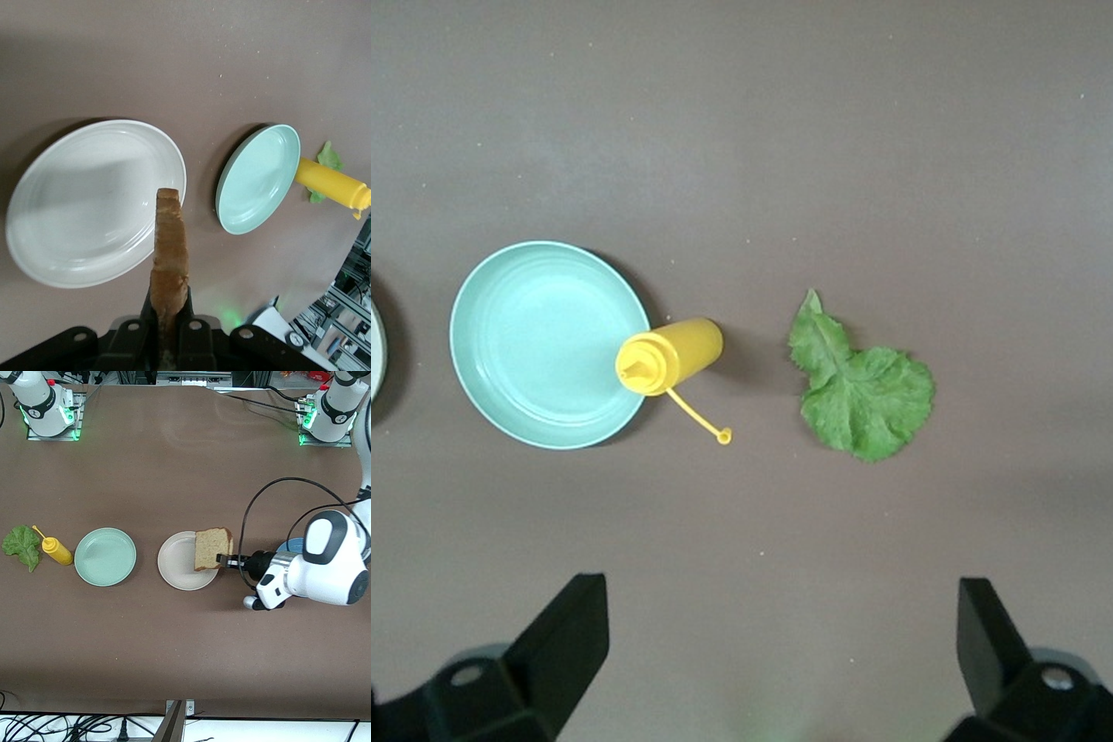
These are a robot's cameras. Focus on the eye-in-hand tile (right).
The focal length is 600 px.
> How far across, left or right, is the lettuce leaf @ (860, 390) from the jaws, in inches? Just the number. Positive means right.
1.8
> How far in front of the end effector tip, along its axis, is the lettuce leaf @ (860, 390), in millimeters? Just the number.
401
